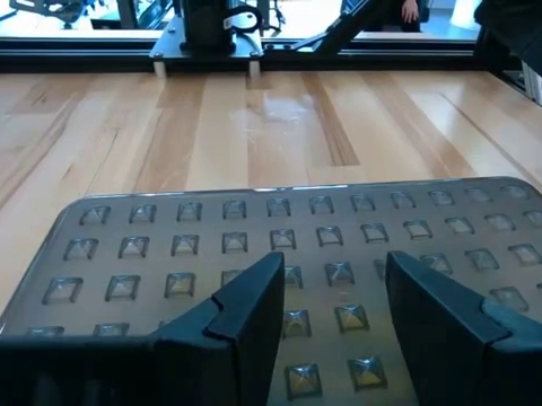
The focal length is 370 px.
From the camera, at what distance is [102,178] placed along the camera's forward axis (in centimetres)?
19.1

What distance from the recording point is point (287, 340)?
0.386 ft

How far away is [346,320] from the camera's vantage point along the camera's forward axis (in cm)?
12.2

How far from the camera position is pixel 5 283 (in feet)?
0.484

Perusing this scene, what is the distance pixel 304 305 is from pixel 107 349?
97mm

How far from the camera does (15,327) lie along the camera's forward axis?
0.423 ft

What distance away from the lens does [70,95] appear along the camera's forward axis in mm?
264

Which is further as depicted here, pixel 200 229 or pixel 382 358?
pixel 200 229

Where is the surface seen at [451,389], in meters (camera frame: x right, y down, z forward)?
(0.034, 0.035, 0.066)

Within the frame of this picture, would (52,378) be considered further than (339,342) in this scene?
No

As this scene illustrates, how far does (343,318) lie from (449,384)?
0.188 ft

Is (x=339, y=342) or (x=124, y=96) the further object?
(x=124, y=96)

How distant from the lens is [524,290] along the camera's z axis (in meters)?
0.128

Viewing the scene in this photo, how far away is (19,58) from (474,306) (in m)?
0.343

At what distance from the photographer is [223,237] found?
0.150 metres

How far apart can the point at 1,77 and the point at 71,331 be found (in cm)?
24.4

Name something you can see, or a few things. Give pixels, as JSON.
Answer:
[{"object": "lid", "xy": [330, 241]}]

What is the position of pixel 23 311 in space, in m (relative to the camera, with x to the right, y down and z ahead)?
(-0.085, 0.037, 0.132)
